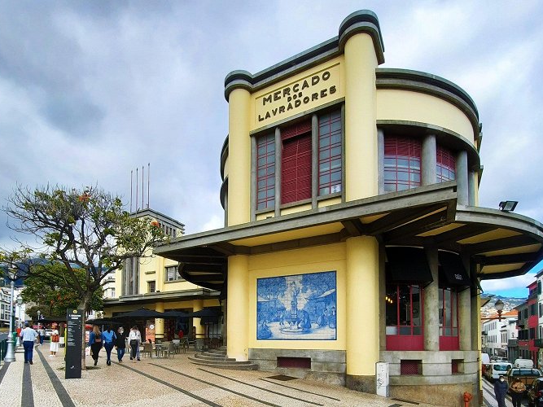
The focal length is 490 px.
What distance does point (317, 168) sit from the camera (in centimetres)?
1784

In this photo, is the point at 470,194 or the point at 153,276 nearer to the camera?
the point at 470,194

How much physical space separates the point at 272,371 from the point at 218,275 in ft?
32.7

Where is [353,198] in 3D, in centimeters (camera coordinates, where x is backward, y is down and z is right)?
(-1596, -17, 267)

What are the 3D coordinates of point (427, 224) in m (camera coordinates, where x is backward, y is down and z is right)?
(-14.18, 0.60, 4.52)

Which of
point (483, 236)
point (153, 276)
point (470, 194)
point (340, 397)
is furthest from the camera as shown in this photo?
point (153, 276)

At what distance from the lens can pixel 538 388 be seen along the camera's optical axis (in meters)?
19.6

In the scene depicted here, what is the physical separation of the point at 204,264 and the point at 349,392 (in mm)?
9963

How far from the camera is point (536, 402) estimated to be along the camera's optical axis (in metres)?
19.3

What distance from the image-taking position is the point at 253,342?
18.4 m

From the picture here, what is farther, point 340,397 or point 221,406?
point 340,397

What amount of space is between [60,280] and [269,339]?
36.9 feet

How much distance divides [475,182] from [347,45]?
9.33 m

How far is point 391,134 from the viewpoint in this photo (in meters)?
17.5

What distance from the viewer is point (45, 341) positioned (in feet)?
166

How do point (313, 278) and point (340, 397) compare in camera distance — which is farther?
point (313, 278)

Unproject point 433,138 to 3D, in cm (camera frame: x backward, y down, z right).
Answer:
(-1736, -229, 573)

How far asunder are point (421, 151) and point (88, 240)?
12.9 metres

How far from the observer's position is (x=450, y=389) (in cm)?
1565

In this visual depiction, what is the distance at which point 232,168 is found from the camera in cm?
1993

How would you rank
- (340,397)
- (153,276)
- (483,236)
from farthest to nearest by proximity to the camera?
(153,276) > (483,236) > (340,397)

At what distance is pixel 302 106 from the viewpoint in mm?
18669

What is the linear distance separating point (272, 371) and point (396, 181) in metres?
7.99
